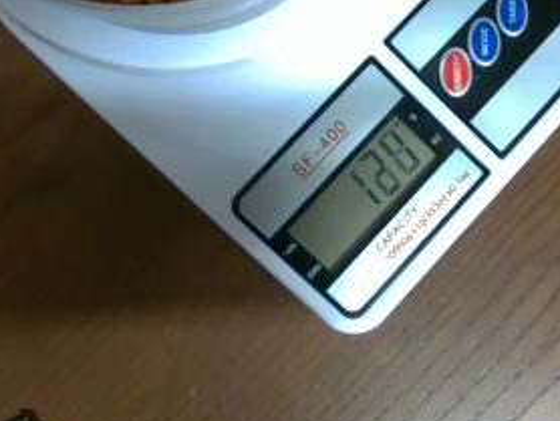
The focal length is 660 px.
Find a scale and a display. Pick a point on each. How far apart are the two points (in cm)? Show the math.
Scale: at (341, 119), depth: about 21.2 cm
Display: at (395, 160), depth: about 21.4 cm
Offset across the image: about 2.2 cm
Depth offset = 21.4 - 21.2 = 0.2 cm
Total distance = sqrt(offset across the image^2 + depth offset^2) = sqrt(2.2^2 + 0.2^2) = 2.2 cm
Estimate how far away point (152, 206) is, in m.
0.23
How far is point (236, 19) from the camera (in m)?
0.18
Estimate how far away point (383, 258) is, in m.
0.21
